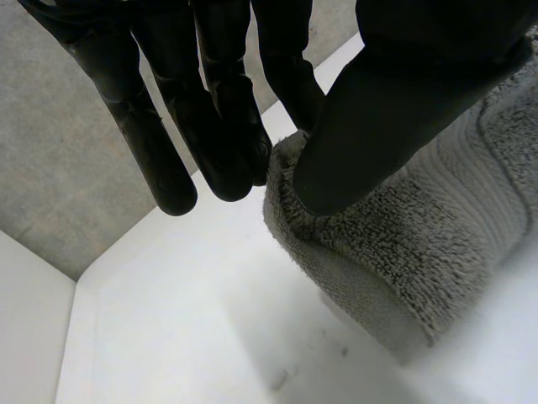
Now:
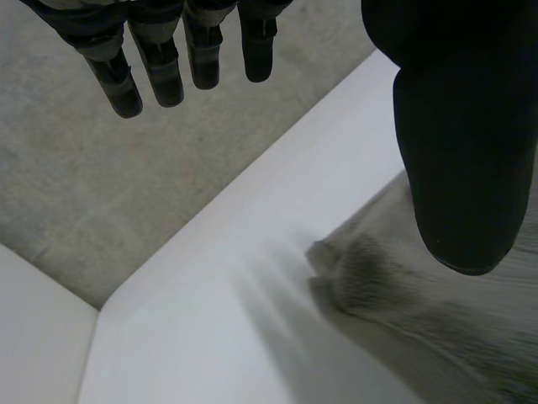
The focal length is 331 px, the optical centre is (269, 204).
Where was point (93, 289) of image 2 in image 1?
[71, 263]
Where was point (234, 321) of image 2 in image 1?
[191, 275]
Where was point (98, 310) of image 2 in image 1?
[75, 281]
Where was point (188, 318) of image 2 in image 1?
[156, 278]
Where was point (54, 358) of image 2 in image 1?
[43, 314]
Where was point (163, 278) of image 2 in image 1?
[135, 251]
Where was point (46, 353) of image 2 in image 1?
[37, 310]
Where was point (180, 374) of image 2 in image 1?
[150, 314]
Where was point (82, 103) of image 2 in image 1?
[64, 101]
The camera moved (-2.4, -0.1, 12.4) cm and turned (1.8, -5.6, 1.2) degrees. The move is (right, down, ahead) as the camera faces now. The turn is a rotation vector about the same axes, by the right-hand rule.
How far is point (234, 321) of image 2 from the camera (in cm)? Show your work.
Same point in image 1: (191, 275)
Lens distortion: small
Without the rotation = (191, 275) rotated by (-1.8, 5.6, -1.2) degrees = (226, 286)
Shift in y = 286 - 321 = -35 px
Pixels from centre = 286 - 204 = 82 px
Depth = (focal length × move down - pixels from centre × move ahead) / shift = (331 × (-0.1) - 82 × 12.4) / (-35) = (-33.1 - 1016.8) / (-35) = -1049.9 / (-35) = 30.0 cm
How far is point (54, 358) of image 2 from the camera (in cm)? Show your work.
Same point in image 1: (43, 314)
Lens distortion: small
Without the rotation = (43, 314) rotated by (-1.8, 5.6, -1.2) degrees = (88, 323)
Shift in y = 323 - 358 = -35 px
Pixels from centre = 323 - 204 = 119 px
Depth = (focal length × move down - pixels from centre × move ahead) / shift = (331 × (-0.1) - 119 × 12.4) / (-35) = (-33.1 - 1475.6) / (-35) = -1508.7 / (-35) = 43.1 cm
